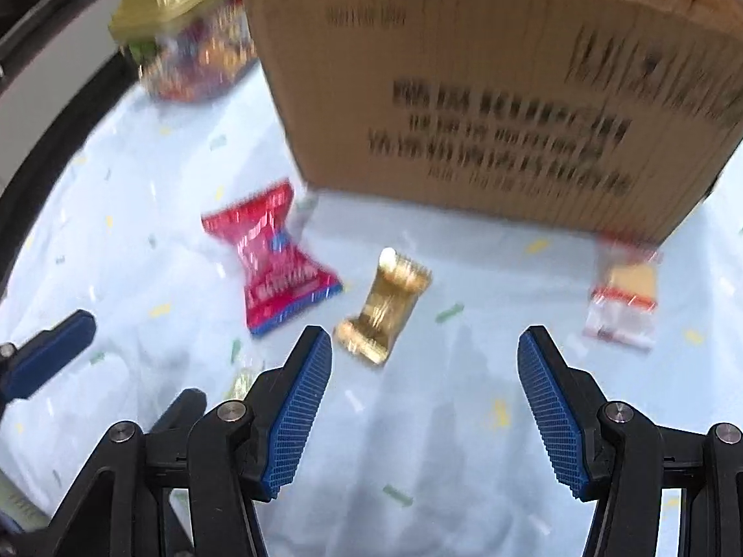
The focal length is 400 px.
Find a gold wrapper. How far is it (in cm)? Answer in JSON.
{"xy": [383, 309], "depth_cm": 20.0}
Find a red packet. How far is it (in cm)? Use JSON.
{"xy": [276, 260], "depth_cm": 19.5}
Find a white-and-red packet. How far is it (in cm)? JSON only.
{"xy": [625, 298], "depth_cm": 19.6}
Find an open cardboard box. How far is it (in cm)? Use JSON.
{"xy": [502, 72], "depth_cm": 14.5}
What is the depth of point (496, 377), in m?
0.186
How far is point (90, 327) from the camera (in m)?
0.128
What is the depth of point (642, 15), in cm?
10.8
